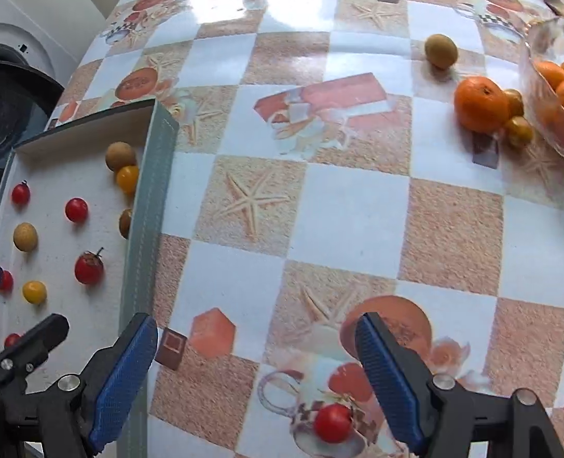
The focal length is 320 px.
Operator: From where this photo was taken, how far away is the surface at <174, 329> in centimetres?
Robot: 19
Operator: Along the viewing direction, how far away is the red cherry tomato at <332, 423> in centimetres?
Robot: 14
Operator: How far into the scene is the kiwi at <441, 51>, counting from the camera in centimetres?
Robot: 18
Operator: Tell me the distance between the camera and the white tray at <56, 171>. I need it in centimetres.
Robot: 26
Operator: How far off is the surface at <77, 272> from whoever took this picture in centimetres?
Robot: 19
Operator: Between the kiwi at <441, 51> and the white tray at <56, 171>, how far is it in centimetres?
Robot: 36
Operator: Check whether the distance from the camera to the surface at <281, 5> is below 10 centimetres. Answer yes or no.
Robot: No
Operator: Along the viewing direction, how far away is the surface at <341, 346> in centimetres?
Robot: 17
